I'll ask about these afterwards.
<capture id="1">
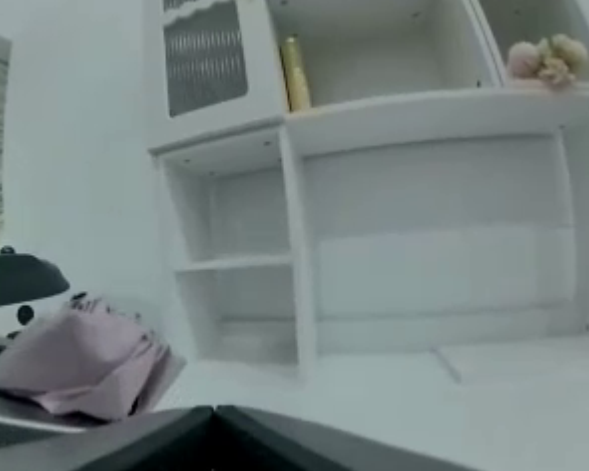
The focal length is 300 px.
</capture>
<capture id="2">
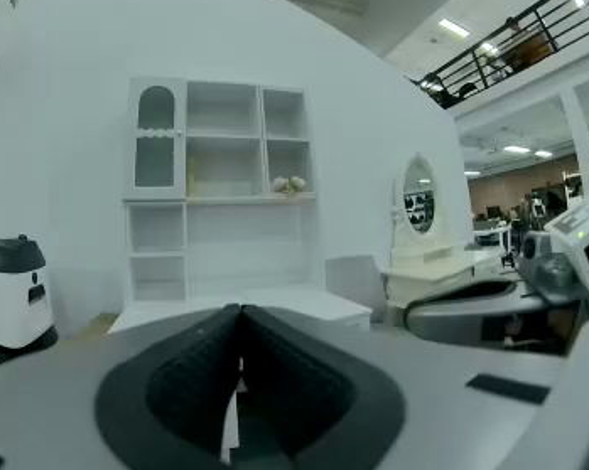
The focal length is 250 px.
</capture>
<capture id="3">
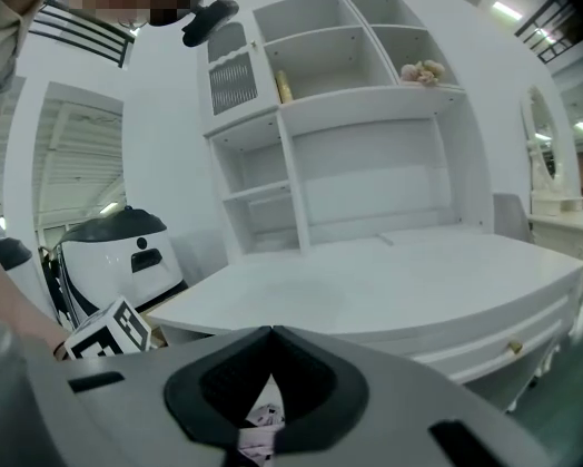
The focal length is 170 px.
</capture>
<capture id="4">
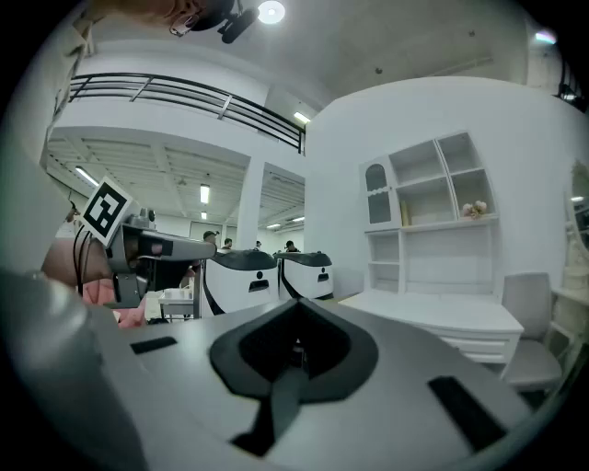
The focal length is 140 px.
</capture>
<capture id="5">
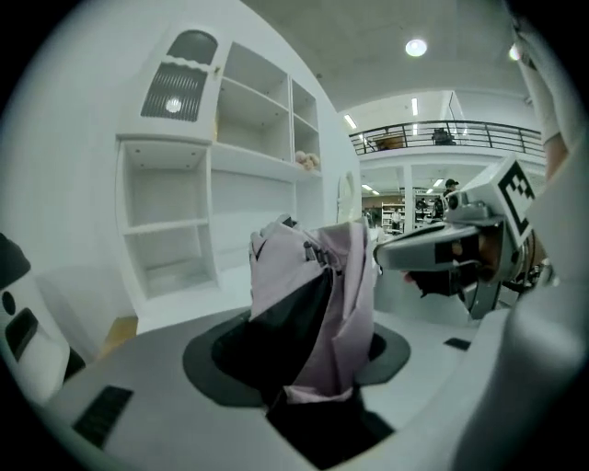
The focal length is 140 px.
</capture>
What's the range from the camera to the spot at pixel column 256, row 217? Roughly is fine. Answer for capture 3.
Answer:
About 795 millimeters
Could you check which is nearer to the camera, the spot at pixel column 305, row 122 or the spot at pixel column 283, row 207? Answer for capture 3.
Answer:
The spot at pixel column 305, row 122
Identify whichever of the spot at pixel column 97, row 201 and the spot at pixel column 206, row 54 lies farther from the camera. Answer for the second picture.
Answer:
The spot at pixel column 206, row 54
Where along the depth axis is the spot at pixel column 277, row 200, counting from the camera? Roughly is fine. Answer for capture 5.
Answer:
About 911 millimeters
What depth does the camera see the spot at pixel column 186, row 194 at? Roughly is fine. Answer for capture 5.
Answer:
About 501 millimeters
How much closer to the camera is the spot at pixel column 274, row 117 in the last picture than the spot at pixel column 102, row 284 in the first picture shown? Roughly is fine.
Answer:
277 millimeters
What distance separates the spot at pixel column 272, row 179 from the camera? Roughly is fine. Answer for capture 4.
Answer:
About 2758 millimeters
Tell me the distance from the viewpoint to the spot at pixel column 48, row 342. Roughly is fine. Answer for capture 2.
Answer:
About 788 millimeters
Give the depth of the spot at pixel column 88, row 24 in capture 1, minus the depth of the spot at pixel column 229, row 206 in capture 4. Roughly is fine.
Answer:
-3284 millimeters
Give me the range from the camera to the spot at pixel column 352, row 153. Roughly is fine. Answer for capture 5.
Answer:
About 2006 millimeters
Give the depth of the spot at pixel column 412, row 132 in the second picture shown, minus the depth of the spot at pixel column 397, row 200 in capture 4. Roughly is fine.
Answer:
1108 millimeters
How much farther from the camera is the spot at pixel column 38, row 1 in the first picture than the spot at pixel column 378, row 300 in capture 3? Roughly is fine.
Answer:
812 millimeters
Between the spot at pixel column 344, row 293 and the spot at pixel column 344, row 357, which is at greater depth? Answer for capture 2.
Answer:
The spot at pixel column 344, row 293
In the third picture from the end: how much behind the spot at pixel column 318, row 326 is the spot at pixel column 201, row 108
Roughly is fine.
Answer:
About 319 millimeters
